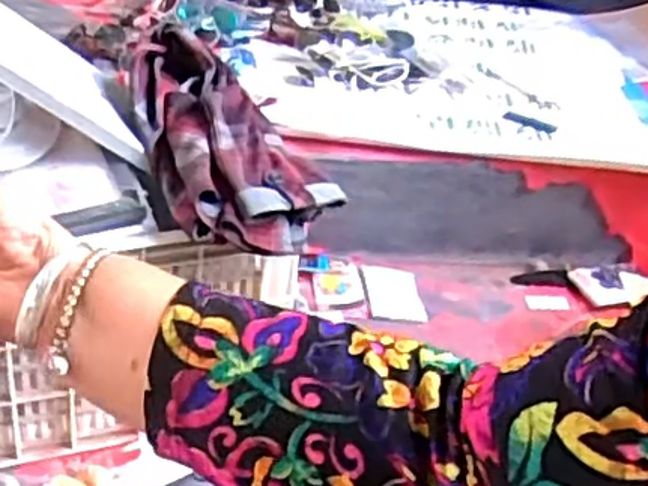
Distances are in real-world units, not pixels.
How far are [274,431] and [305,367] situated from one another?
0.031 meters

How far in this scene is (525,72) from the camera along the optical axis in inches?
68.85

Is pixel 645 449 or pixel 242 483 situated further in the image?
pixel 242 483

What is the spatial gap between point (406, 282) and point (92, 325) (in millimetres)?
1078

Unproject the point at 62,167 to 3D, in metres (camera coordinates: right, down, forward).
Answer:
(-0.303, -0.087, 0.955)

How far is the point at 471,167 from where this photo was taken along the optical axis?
142.9cm

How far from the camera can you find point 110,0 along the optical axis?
1.904m

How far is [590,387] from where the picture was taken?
0.988ft

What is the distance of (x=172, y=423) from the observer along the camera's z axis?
1.262 feet

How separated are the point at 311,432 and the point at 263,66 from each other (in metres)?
1.340

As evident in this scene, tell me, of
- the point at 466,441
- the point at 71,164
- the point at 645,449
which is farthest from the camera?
the point at 71,164

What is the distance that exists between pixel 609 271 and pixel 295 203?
77.5 cm

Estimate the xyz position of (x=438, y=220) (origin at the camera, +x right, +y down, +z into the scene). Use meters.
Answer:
(0.183, -0.038, 1.472)

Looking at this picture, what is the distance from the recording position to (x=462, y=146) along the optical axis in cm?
145.1

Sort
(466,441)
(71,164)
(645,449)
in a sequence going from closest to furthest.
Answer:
(645,449)
(466,441)
(71,164)

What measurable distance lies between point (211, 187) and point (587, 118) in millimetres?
944

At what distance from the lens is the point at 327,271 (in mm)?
1426

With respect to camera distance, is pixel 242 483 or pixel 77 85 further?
pixel 77 85

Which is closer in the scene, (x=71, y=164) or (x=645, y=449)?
(x=645, y=449)

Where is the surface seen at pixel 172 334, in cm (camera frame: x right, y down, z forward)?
(-7.1, 4.2, 39.0)

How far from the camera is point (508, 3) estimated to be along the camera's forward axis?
2.128 m

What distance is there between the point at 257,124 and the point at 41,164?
0.849 feet

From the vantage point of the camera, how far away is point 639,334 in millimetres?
288
